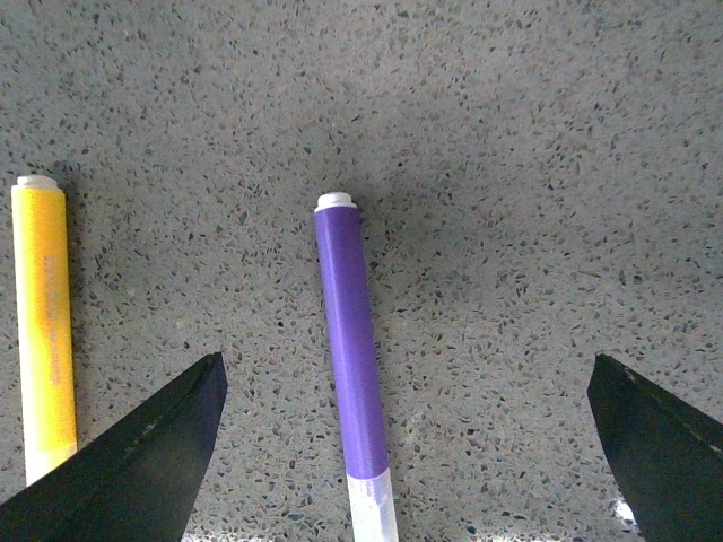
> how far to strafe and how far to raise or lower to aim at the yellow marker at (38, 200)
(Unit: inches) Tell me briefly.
Roughly 4.8 in to the left and 0.6 in up.
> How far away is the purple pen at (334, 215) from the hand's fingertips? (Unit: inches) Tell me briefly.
Approximately 2.7 in.
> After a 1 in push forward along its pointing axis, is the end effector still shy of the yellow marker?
Yes
